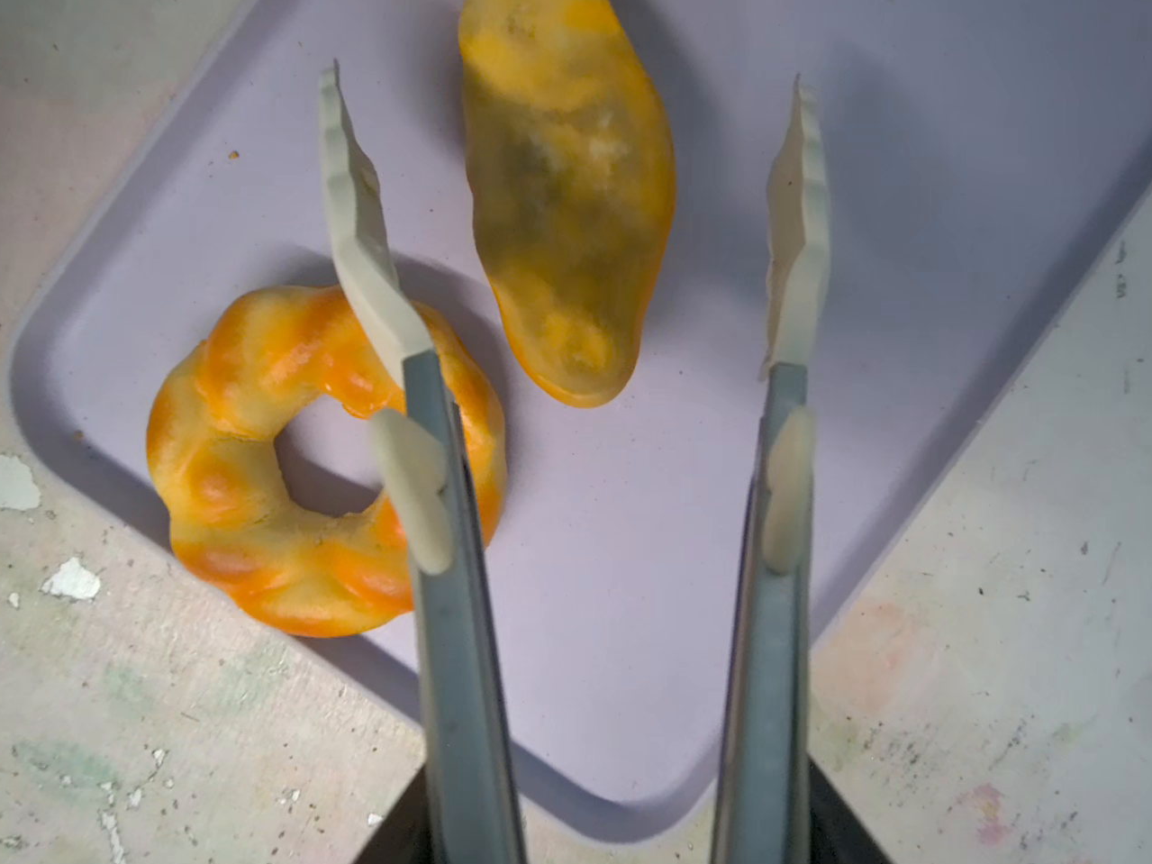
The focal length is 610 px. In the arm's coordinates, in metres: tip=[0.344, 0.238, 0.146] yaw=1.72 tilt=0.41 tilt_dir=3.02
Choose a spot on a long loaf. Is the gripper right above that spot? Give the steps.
Long loaf: at (571, 186)
Where the gripper would land: (559, 556)
Error right in the image ≈ 0.002 m
Error up in the image ≈ 0.110 m
Image right, in the arm's axes = (cos(yaw), sin(yaw)) = (cos(1.72), sin(1.72)) = (-0.149, 0.989)
Image up, in the arm's axes = (-sin(yaw), cos(yaw)) = (-0.989, -0.149)
Move = error right × image right + error up × image up = 0.002 × (-0.149, 0.989) + 0.110 × (-0.989, -0.149) = (-0.109, -0.014) m
New position = tip + move = (0.344, 0.238) + (-0.109, -0.014) = (0.235, 0.224) m
Distance to move = √((-0.109)² + (-0.014)²) = 0.110 m
Lined up (within 0.02 m)? 0.110 ≥ 0.02, so no
